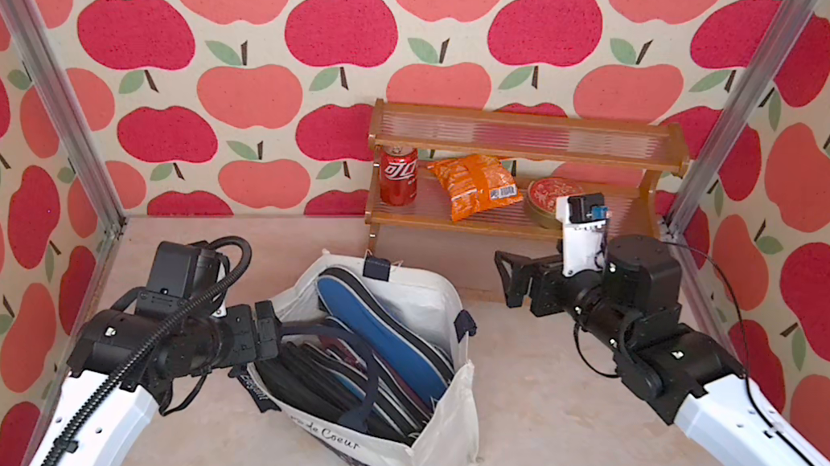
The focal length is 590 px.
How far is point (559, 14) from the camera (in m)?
0.96
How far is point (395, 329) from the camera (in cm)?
80.2
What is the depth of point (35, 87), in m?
0.99
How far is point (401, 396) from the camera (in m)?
0.82
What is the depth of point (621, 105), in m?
1.07
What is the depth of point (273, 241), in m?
1.20
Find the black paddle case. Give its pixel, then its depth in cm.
(317, 386), 78.9 cm
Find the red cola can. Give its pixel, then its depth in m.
(398, 163), 0.960 m
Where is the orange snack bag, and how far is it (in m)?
(474, 185), 1.006 m
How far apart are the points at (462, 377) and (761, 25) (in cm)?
76.8
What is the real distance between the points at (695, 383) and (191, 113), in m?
0.91
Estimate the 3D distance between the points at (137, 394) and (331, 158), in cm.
78.5
